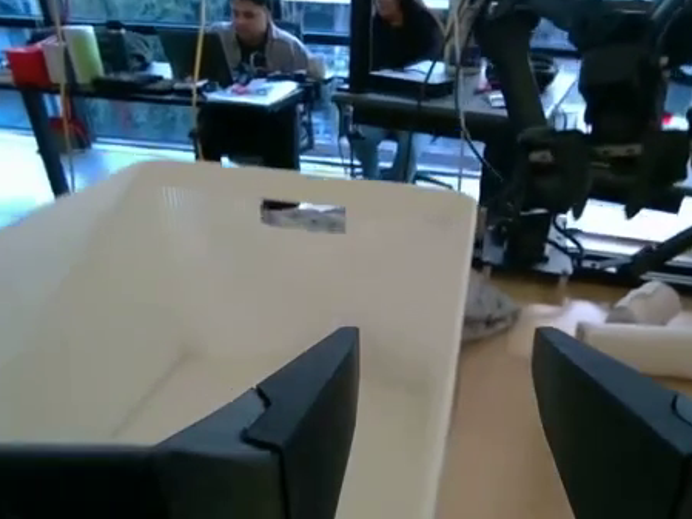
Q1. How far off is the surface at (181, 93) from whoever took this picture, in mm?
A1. Approx. 2068mm.

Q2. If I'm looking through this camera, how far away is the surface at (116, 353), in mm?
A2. Approx. 440mm.

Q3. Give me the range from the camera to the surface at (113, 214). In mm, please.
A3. Approx. 424mm.

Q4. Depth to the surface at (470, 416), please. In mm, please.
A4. Approx. 473mm.

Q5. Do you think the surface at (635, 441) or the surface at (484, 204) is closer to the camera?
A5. The surface at (635, 441).

